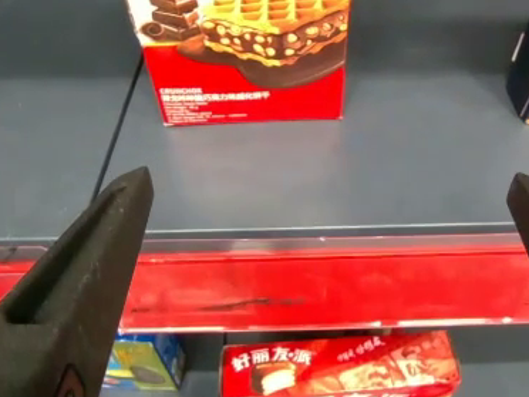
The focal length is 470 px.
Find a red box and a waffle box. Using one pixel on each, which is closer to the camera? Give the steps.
Red box: pixel (357, 379), depth ~ 46.5 cm
Waffle box: pixel (238, 4), depth ~ 20.6 cm
Compare the depths: 20.6 < 46.5
Answer: waffle box
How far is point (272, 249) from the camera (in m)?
0.205
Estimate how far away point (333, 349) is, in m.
0.481
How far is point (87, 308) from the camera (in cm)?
8.3
